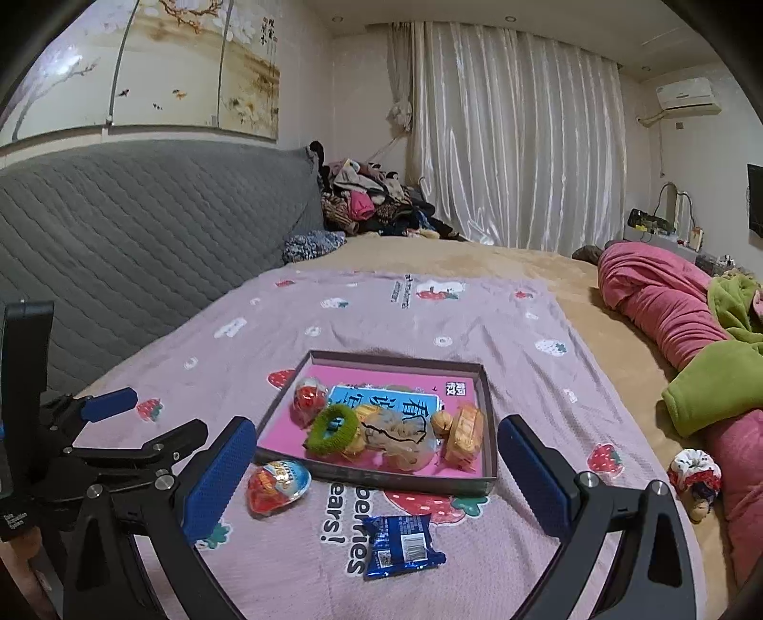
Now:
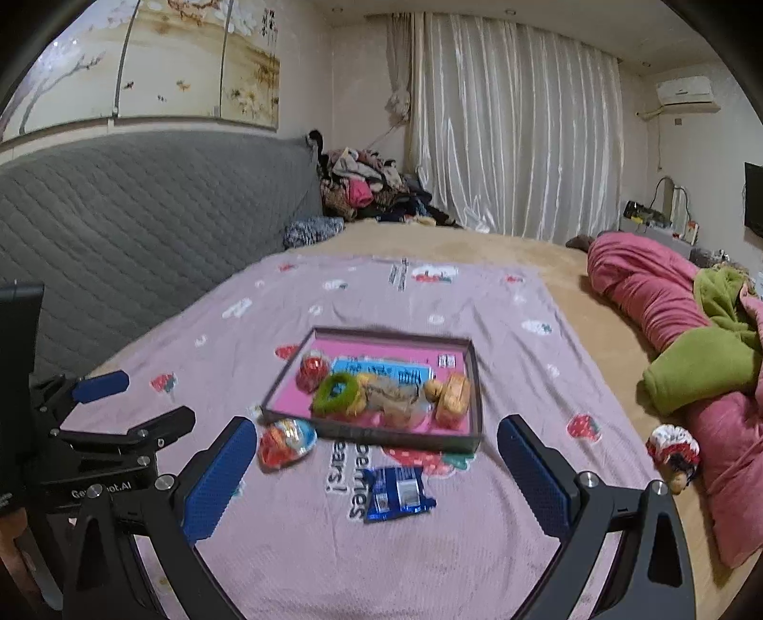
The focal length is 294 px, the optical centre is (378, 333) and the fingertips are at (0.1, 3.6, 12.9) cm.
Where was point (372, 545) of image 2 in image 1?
[372, 604]
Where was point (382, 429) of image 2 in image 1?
[384, 472]
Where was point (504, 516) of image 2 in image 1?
[520, 568]
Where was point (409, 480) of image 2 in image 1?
[416, 534]
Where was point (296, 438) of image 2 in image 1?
[288, 481]
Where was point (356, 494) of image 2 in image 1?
[355, 545]
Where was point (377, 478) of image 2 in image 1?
[379, 529]
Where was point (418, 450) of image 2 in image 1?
[425, 494]
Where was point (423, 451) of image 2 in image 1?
[431, 496]
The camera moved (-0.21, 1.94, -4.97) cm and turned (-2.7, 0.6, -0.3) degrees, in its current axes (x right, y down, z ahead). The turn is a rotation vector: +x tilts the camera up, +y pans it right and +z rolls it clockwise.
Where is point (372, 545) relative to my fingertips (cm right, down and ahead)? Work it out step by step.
Match in image 1: (372, 604)
Lens distortion: too large to triangulate
Depth ≈ 23.4 cm
Right of the camera ≈ -0.6 cm
Down from the camera ≈ 21.0 cm
From the fingertips = (right, down, depth) - fingertips = (-0.6, 21.0, 23.4) - (0.1, 3.6, 12.9) = (-0.7, 17.4, 10.5) cm
Is that point where the fingertips would close? no
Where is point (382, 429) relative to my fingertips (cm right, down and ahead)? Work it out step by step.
Match in image 1: (384, 472)
Lens distortion: too large to triangulate
Depth ≈ 35.2 cm
Right of the camera ≈ 0.4 cm
Down from the camera ≈ 12.0 cm
From the fingertips = (right, down, depth) - fingertips = (0.4, 12.0, 35.2) - (0.1, 3.6, 12.9) = (0.3, 8.4, 22.3) cm
Is that point where the fingertips would close? no
